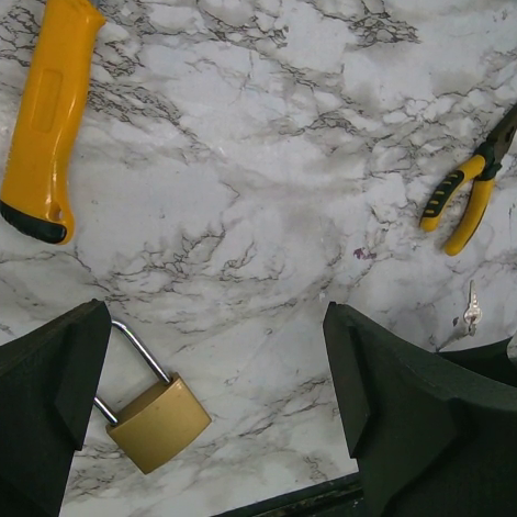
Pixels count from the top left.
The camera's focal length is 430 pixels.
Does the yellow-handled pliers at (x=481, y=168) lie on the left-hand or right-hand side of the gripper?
I'm going with right.
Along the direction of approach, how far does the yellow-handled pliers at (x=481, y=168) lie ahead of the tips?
About 21.5 centimeters.
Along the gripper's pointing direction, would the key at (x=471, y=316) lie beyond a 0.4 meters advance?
Nope.
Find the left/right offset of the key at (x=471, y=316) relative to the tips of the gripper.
It's 24.3 centimeters to the right.
